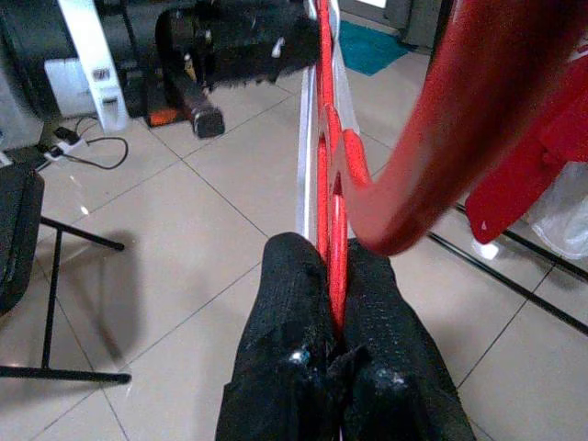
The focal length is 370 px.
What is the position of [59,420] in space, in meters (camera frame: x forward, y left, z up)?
(0.836, 0.534, -0.460)

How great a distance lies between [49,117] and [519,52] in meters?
0.154

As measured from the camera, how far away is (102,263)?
107.7cm

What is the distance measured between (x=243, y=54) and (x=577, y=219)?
0.716m

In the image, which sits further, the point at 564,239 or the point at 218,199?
the point at 218,199

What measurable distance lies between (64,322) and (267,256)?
1122 mm

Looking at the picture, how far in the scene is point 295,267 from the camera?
0.075 metres

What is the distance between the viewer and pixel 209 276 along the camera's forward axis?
0.998 metres

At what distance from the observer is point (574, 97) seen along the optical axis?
0.536 metres

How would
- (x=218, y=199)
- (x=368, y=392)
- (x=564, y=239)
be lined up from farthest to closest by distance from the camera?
1. (x=218, y=199)
2. (x=564, y=239)
3. (x=368, y=392)

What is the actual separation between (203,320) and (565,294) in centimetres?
87.6

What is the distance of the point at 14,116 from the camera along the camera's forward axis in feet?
0.436

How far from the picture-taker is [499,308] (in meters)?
0.876

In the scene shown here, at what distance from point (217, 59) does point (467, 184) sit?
0.400ft

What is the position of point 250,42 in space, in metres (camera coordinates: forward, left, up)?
(0.150, 0.018, 0.071)

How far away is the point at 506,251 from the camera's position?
964mm

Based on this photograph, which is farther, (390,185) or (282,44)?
(282,44)

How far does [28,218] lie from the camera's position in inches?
29.95

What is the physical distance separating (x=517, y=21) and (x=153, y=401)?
0.953 metres

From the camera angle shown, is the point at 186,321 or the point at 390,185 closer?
the point at 390,185

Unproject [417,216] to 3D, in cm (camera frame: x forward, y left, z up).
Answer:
(6.3, -2.1, 0.0)

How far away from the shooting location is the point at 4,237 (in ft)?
2.279

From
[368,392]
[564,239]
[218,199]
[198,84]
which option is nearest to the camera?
[368,392]
